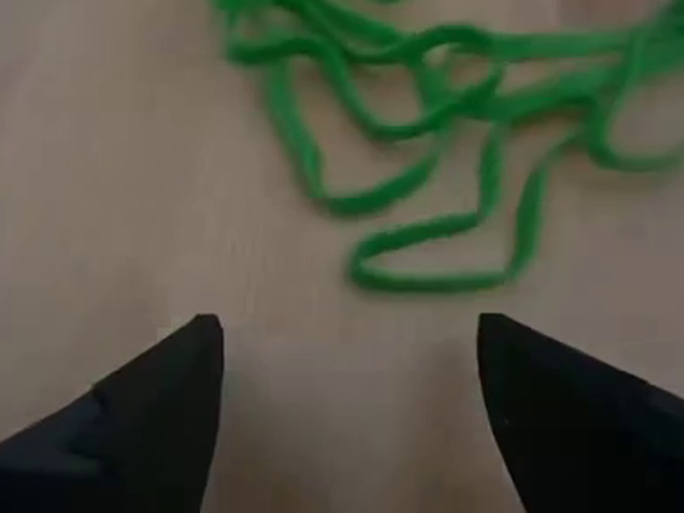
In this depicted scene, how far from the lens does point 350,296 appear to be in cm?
12.4

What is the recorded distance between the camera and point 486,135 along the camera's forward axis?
144 mm

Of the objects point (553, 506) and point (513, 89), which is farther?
point (513, 89)

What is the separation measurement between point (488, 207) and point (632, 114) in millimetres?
51

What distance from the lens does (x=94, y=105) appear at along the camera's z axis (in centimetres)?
13.1

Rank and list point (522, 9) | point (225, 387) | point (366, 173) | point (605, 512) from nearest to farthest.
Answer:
point (605, 512) → point (225, 387) → point (366, 173) → point (522, 9)

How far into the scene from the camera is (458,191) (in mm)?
137

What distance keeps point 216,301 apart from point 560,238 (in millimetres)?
79

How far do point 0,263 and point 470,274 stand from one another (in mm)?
99

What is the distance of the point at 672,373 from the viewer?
0.130 meters

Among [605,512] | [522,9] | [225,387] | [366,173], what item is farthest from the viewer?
[522,9]

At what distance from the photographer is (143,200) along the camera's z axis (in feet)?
0.409

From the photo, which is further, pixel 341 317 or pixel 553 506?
pixel 341 317

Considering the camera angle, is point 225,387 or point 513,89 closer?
point 225,387

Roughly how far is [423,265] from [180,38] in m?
0.081

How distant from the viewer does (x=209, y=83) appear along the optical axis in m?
0.137

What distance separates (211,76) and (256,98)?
1.2 centimetres

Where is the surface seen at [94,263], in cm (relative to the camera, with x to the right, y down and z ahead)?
(-5.2, 0.1, 11.8)

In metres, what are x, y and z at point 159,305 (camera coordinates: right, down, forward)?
(-0.038, 0.010, 0.118)

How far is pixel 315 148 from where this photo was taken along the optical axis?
135 millimetres

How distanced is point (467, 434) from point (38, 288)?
0.091 meters

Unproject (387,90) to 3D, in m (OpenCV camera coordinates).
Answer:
(0.011, -0.041, 0.144)

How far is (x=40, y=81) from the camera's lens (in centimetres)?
13.1
